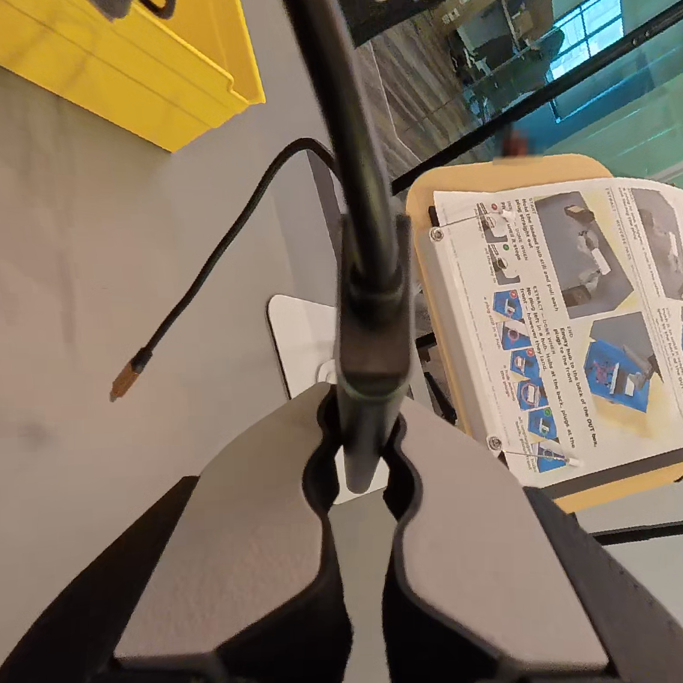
[INFO] closer to camera (the dark hub at pixel 370,333 vs the printed sheet at pixel 598,326): dark hub
[INFO] the spot at 653,98 depth (inches): 191.2
[INFO] the spot at 591,151 camera depth (inches): 204.6
[INFO] distant one of the yellow bin at pixel 36,14, the spot at 237,199: spot at 237,199
[INFO] the spot at 400,60 to the spot at 467,310 depth separation (inches): 152.1
[INFO] estimated 3D distance, the dark hub at pixel 370,333 to the printed sheet at pixel 598,326 (inches): 18.3
[INFO] distance from the yellow bin at pixel 36,14 to the spot at 237,199 (inches): 8.6
[INFO] nearer to lens (the spot at 631,408 / the spot at 539,668): spot at 539,668
